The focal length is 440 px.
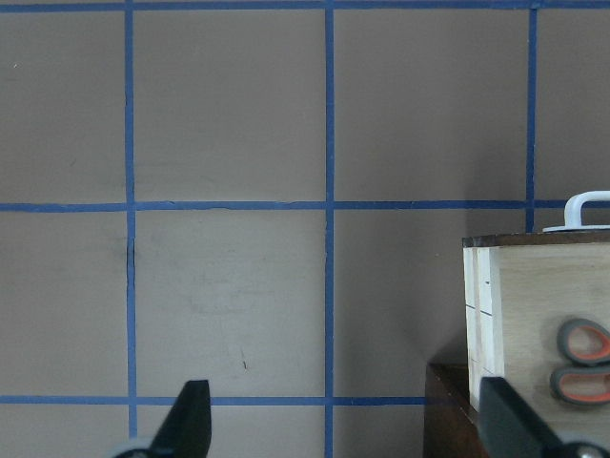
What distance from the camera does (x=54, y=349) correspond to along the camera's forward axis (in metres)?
0.540

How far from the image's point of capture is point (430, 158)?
53.0cm

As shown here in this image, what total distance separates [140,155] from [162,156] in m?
0.027

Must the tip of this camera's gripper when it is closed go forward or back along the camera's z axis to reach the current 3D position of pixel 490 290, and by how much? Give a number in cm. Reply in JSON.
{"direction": "forward", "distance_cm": 20.7}

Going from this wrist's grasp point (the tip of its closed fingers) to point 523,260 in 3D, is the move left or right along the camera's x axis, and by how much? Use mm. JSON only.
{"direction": "right", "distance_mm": 190}

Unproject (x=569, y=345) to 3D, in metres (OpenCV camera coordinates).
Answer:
(0.242, 0.110, 0.409)

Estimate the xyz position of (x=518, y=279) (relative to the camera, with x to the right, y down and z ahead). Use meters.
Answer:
(0.196, 0.048, 0.414)

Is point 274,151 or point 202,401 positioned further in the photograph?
point 274,151

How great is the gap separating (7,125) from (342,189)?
41.6cm

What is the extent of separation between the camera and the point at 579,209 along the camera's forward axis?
1.243 ft

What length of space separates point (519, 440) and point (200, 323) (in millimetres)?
464

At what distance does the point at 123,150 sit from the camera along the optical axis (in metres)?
0.533

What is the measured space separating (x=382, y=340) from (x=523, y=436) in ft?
1.407

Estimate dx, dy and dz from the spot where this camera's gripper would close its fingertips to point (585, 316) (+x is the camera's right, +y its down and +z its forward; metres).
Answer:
(0.247, 0.024, 0.251)

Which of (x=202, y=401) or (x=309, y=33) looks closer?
(x=202, y=401)

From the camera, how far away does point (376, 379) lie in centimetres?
53.7

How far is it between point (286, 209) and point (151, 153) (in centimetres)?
17.7

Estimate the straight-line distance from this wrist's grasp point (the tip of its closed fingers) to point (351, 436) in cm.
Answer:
42.9

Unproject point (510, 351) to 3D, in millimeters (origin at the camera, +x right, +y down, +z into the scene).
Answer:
(188, 115, 411)

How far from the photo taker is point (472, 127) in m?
0.529

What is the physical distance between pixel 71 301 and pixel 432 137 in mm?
482

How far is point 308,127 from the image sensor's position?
1.740 feet

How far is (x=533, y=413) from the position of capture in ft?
0.397

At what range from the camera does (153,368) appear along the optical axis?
540mm
